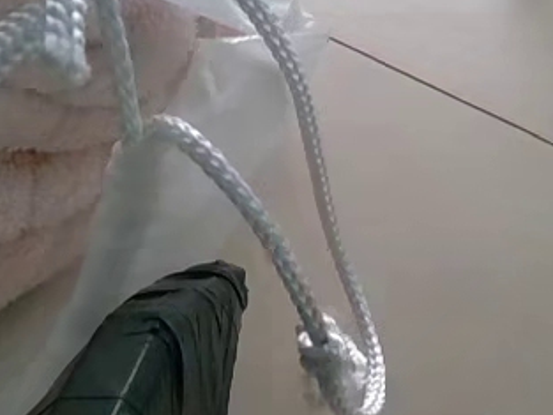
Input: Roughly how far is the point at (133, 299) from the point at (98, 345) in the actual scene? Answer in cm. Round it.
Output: From the point at (133, 299) to the point at (98, 345) it is 1 centimetre.
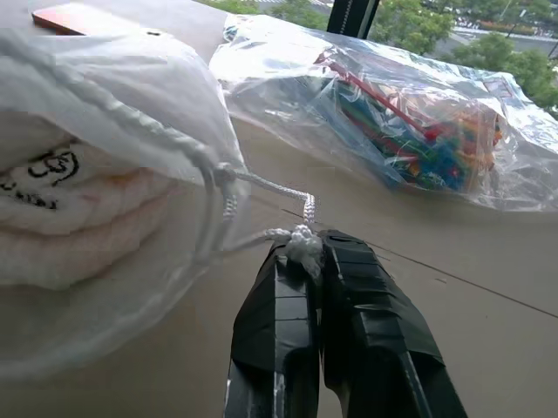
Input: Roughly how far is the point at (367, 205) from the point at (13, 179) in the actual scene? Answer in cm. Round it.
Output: From the point at (367, 205) to the point at (13, 179) it is 23 centimetres.
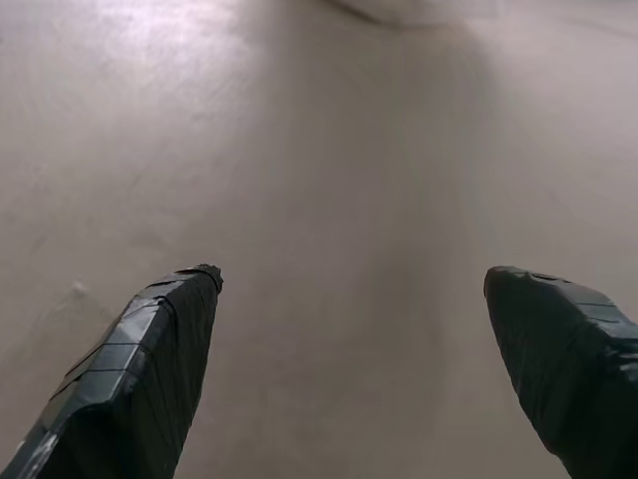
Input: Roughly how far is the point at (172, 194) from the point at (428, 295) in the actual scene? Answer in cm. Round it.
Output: From the point at (172, 194) to the point at (428, 295) it is 10 centimetres.
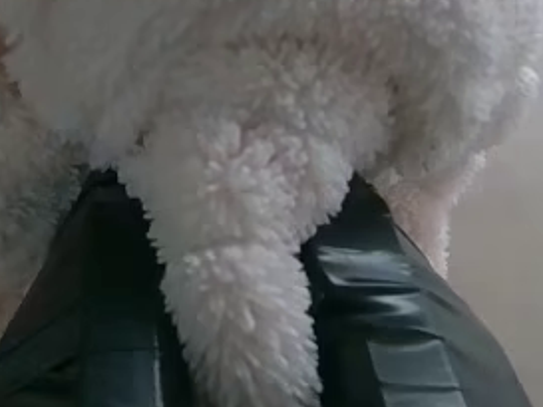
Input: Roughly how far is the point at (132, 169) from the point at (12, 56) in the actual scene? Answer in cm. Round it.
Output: From the point at (132, 169) to the point at (12, 56) it is 2 centimetres.
